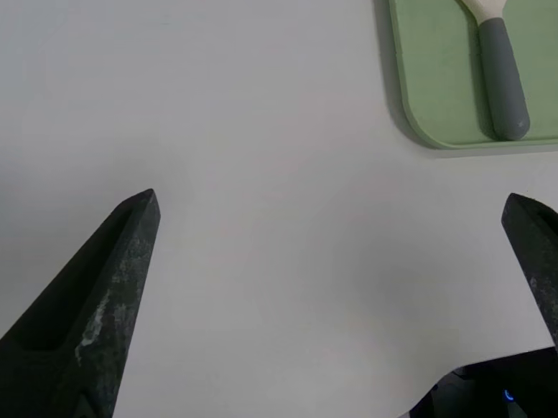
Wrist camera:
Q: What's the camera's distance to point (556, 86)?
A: 33.8 cm
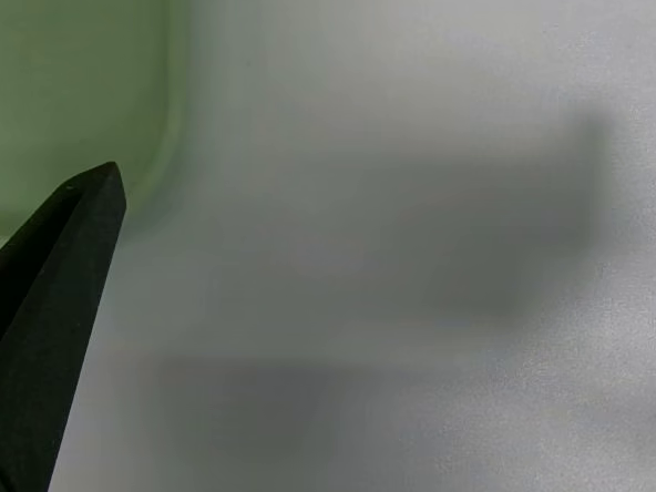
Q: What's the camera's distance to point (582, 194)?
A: 15.8 cm
